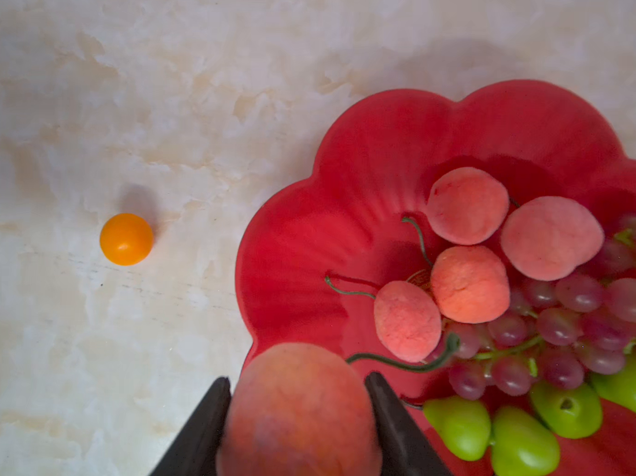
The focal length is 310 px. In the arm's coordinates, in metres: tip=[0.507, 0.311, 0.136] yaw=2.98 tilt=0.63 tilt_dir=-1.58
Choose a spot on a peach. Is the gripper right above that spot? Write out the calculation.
Peach: pixel (299, 451)
Spot straight below the gripper: (295, 391)
Gap right in the image ≈ 0.003 m
Gap up in the image ≈ -0.001 m
Image right, in the arm's axes = (cos(yaw), sin(yaw)) = (cos(2.98), sin(2.98)) = (-0.987, 0.161)
Image up, in the arm's axes = (-sin(yaw), cos(yaw)) = (-0.161, -0.987)
Move = gap right × image right + gap up × image up = 0.003 × (-0.987, 0.161) + (-0.001) × (-0.161, -0.987) = (-0.003, 0.001) m
Target = tip + move = (0.507, 0.311) + (-0.003, 0.001) = (0.504, 0.312) m
Distance to move = √((-0.003)² + 0.001²) = 0.003 m
Lined up (within 0.02 m)? 0.003 < 0.02, so yes
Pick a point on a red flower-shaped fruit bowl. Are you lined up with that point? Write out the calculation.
Red flower-shaped fruit bowl: pixel (522, 130)
Spot straight below the gripper: (295, 391)
Gap right in the image ≈ 0.121 m
Gap up in the image ≈ 0.106 m
Image right, in the arm's axes = (cos(yaw), sin(yaw)) = (cos(2.98), sin(2.98)) = (-0.987, 0.161)
Image up, in the arm's axes = (-sin(yaw), cos(yaw)) = (-0.161, -0.987)
Move = gap right × image right + gap up × image up = 0.121 × (-0.987, 0.161) + 0.106 × (-0.161, -0.987) = (-0.136, -0.085) m
Target = tip + move = (0.507, 0.311) + (-0.136, -0.085) = (0.371, 0.226) m
Distance to move = √((-0.136)² + (-0.085)²) = 0.160 m
Lined up (within 0.02 m)? 0.160 ≥ 0.02, so no
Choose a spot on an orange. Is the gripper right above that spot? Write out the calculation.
Orange: pixel (127, 235)
Spot straight below the gripper: (295, 391)
Gap right in the image ≈ -0.119 m
Gap up in the image ≈ 0.054 m
Image right, in the arm's axes = (cos(yaw), sin(yaw)) = (cos(2.98), sin(2.98)) = (-0.987, 0.161)
Image up, in the arm's axes = (-sin(yaw), cos(yaw)) = (-0.161, -0.987)
Move = gap right × image right + gap up × image up = -0.119 × (-0.987, 0.161) + 0.054 × (-0.161, -0.987) = (0.109, -0.072) m
Target = tip + move = (0.507, 0.311) + (0.109, -0.072) = (0.616, 0.239) m
Distance to move = √(0.109² + (-0.072)²) = 0.131 m
Lined up (within 0.02 m)? 0.131 ≥ 0.02, so no
